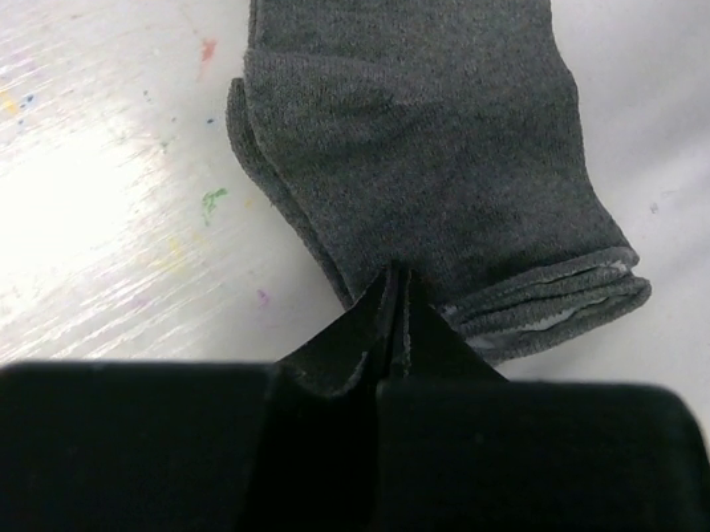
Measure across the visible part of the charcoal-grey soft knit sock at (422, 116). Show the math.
True size ≈ 10.3 cm
Opposite edges: (243, 163), (570, 78)
Apparent size = √((570 − 243)² + (163 − 78)²) = 338 px
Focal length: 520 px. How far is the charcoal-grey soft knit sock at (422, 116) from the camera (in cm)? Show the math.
Depth = focal length × true size / apparent size = 520 × 10.3 / 338 = 15.8 cm
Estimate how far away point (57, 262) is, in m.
0.129
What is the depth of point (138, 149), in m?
0.132
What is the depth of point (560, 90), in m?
0.164
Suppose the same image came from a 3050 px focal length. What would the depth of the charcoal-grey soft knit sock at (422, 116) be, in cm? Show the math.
Depth = focal length × true size / apparent size = 3050 × 10.3 / 338 = 92.9 cm
